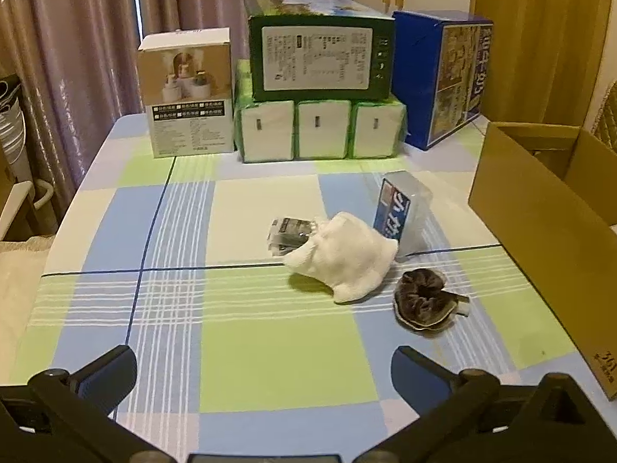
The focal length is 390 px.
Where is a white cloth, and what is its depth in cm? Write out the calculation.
Position in the image: (344, 256)
Opposite edges: (323, 283), (365, 223)
Span in pixels = √((365 - 323)² + (283 - 223)²) = 73 px
True span ≈ 7.3 cm
Depth = focal length · true span / span in pixels = 390 · 7.3 / 73 = 39.0 cm
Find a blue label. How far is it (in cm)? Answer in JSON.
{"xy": [401, 209], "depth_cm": 39.4}
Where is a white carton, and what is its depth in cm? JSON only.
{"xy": [192, 88], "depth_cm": 53.5}
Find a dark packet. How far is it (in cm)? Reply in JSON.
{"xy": [289, 233], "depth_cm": 43.2}
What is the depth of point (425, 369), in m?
0.11
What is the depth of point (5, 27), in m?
1.10
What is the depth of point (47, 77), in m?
1.32
